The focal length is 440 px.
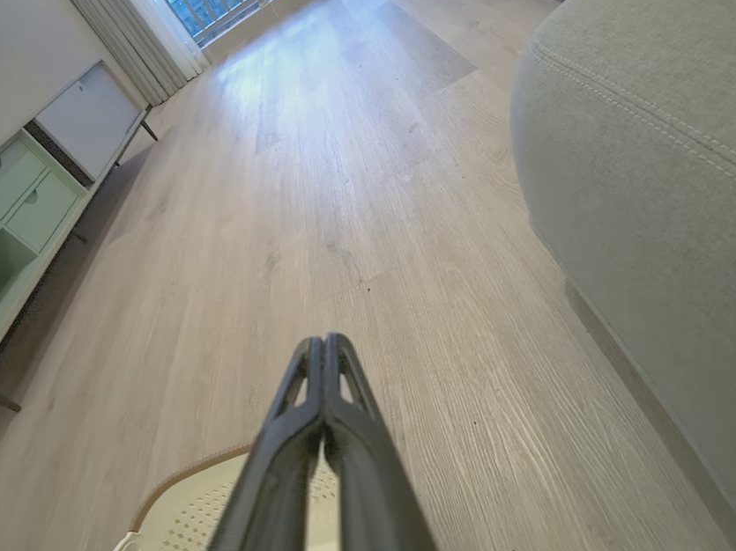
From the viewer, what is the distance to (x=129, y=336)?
1.13 meters

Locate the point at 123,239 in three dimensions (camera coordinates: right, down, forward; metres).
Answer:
(-0.976, -0.142, 1.671)

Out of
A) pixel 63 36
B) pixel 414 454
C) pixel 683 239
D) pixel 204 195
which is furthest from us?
pixel 63 36

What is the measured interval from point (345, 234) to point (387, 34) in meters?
1.21

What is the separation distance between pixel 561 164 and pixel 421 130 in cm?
81.7

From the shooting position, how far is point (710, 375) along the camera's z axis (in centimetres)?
26.9

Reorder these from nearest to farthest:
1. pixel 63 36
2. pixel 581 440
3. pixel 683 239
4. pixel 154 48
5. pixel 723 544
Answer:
pixel 683 239
pixel 723 544
pixel 581 440
pixel 63 36
pixel 154 48

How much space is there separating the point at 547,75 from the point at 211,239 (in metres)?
1.10

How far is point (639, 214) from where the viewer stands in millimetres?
298

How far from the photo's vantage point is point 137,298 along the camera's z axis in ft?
4.14

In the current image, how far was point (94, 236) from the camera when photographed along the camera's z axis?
1896 millimetres

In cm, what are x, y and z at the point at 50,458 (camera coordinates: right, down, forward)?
(-73.0, 42.4, 93.3)

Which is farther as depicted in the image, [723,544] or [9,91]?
[9,91]

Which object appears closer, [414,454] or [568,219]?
[568,219]

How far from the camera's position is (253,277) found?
1.05 metres

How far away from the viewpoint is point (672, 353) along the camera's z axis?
1.004 ft

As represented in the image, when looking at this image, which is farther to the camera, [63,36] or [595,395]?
[63,36]

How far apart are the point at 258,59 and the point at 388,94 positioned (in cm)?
170.5

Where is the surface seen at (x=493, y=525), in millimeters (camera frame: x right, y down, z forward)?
(134, 270, 489)

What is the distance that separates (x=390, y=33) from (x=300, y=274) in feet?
4.30

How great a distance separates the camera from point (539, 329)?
0.62 meters

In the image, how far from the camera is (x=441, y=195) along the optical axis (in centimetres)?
92.8

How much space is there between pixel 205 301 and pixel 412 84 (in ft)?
2.94
